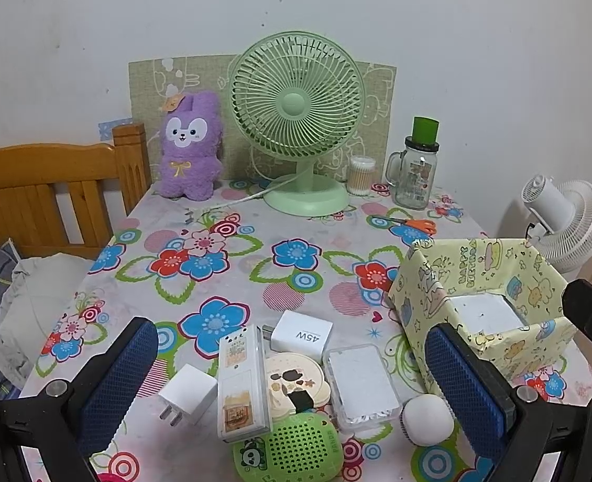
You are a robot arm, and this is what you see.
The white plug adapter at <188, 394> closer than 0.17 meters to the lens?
no

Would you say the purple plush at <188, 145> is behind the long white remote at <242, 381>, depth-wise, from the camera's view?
yes

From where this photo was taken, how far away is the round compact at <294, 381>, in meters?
0.288 meters

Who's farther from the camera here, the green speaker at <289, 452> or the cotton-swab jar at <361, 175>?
the cotton-swab jar

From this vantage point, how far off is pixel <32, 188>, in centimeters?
63.9 centimeters

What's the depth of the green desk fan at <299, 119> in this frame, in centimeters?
46.0 centimeters

